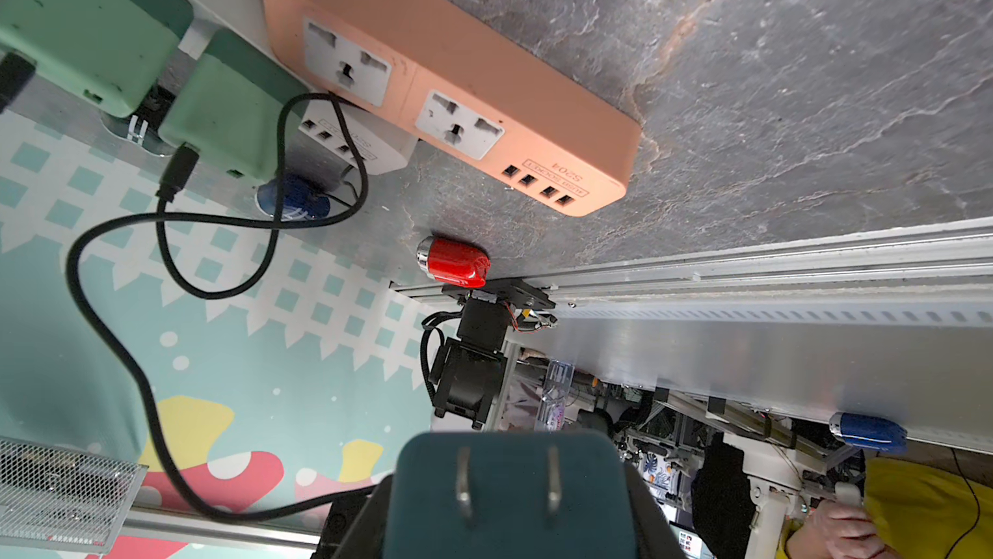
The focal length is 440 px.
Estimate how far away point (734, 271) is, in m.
0.308
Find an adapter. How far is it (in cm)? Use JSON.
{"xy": [367, 34], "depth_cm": 15.9}
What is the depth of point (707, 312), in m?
0.400
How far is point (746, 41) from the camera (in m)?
0.147
